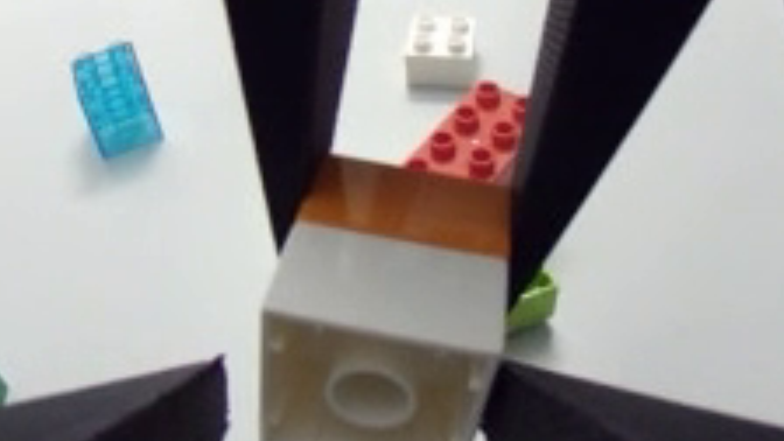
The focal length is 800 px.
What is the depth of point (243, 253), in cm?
31.8
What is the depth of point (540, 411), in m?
0.084
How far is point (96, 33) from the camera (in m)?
0.446
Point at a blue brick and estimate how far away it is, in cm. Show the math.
Position in the image: (110, 75)
Edges: (98, 54), (133, 149)
Size in the image = sqrt((133 - 98)**2 + (149 - 54)**2) = 101 px
True size ~ 4.8 cm
Depth = focal length * true size / size in the image = 800 * 4.8 / 101 = 38.0 cm
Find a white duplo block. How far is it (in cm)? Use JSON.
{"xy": [442, 36], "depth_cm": 37.5}
